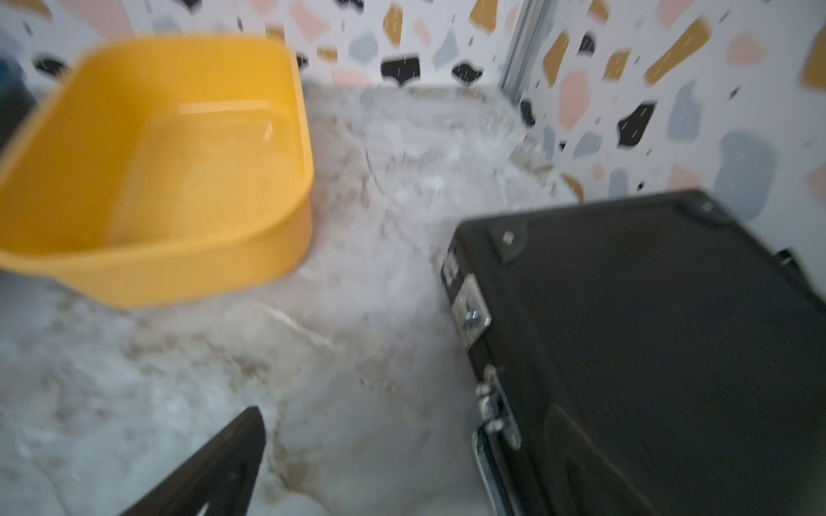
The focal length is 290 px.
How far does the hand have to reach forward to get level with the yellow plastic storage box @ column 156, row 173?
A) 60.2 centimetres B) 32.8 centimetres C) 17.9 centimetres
C) 17.9 centimetres
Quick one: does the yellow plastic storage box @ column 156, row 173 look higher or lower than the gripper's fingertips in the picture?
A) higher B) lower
A) higher
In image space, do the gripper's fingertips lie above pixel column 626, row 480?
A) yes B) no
A) yes
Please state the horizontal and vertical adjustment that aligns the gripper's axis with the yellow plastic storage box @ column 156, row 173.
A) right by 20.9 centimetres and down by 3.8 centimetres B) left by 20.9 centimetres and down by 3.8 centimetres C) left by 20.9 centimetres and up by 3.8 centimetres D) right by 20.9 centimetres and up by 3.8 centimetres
C) left by 20.9 centimetres and up by 3.8 centimetres
